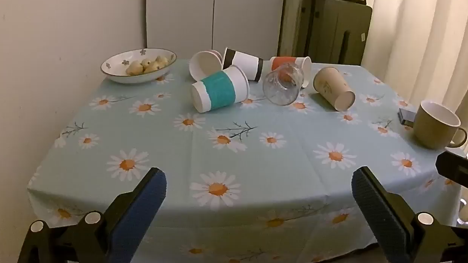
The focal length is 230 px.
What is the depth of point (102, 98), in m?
0.417
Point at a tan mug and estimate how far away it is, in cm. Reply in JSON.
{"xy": [436, 126], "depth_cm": 33.4}
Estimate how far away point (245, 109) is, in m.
0.439
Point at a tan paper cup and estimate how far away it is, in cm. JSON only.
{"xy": [331, 85], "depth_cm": 46.5}
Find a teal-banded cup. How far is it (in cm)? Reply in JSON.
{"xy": [222, 88], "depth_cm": 39.8}
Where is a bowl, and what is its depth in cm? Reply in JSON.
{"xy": [126, 58], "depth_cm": 57.2}
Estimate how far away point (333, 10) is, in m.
1.178
